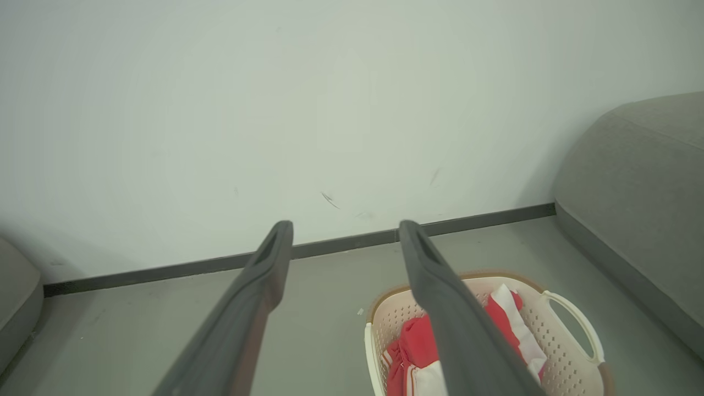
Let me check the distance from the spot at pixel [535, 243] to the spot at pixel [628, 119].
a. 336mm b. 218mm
a

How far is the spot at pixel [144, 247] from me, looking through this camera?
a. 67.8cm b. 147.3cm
a

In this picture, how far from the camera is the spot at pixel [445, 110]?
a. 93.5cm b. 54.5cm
b

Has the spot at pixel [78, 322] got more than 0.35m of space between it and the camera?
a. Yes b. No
a

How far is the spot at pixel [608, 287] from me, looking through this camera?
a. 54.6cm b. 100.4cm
a

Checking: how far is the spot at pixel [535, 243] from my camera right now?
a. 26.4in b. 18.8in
a

